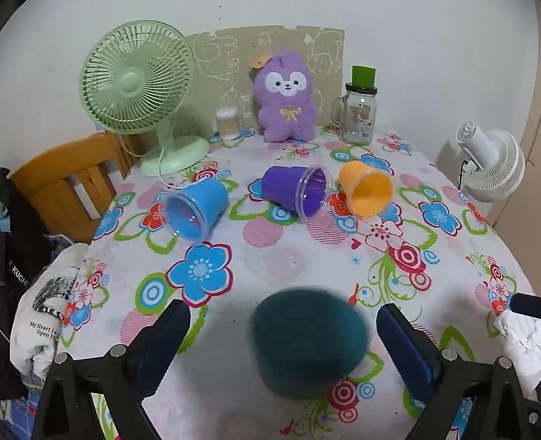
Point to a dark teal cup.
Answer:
(309,344)

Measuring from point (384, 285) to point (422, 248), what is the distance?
9.2 centimetres

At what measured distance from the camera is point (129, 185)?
44.4cm

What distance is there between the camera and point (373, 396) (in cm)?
14.8

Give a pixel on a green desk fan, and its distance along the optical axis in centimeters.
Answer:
[139,92], 30.3 centimeters

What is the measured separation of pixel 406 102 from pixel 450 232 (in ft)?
1.666

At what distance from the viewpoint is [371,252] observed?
272 mm

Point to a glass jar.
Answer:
[357, 113]

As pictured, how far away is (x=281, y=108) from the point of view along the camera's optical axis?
475 millimetres

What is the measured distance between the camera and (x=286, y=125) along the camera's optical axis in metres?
0.492

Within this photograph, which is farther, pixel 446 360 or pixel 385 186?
pixel 385 186

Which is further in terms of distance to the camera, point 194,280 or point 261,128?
point 261,128

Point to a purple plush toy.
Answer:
(285, 95)

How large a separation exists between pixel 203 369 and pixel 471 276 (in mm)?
346

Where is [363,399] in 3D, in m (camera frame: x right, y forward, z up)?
(0.081, 0.148, -0.156)

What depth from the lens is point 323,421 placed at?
13.8 centimetres

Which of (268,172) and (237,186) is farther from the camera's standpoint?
(237,186)

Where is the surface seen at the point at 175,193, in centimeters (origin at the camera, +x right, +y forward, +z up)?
(-11.6, 26.8, 3.4)

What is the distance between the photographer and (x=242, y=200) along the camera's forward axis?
0.365m

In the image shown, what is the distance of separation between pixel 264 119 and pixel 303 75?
0.141 metres

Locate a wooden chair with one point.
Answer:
(63, 183)

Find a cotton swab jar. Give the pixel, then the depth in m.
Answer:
[228, 122], 0.531 m

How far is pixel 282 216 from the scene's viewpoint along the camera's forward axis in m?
0.332
